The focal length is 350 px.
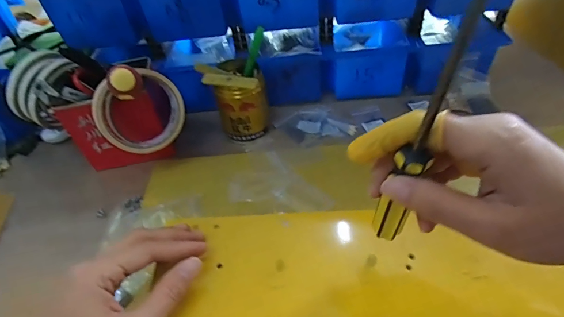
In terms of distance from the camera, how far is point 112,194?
1.376 ft

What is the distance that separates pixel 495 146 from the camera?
0.161m

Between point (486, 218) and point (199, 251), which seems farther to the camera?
point (199, 251)

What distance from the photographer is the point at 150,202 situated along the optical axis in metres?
0.393

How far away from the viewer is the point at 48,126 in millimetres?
432

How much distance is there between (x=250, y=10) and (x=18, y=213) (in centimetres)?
36.3

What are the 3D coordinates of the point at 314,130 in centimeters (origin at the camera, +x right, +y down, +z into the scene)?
(4.3, -3.7, 45.5)

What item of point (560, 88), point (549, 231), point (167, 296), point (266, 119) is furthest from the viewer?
point (560, 88)

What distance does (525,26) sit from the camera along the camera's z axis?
1.803ft

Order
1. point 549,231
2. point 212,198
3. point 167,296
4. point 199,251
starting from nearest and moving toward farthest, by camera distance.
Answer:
point 549,231, point 167,296, point 199,251, point 212,198

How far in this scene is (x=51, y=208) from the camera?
16.22 inches

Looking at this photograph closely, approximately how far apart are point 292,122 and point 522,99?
0.437 m

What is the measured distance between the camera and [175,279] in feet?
0.771

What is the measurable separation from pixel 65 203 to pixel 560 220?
1.533 ft

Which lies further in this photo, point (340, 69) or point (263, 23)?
point (340, 69)

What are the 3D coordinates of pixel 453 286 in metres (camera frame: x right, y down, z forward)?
(0.125, 0.093, 0.251)

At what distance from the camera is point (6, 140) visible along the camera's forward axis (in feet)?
1.569

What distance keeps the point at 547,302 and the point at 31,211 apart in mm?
510

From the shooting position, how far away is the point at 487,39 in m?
0.446

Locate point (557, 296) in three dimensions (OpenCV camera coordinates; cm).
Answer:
(19.3, 9.7, 24.2)

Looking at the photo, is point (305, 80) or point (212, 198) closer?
point (212, 198)

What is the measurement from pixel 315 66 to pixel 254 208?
0.699 ft

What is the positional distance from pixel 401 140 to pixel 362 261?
0.387ft
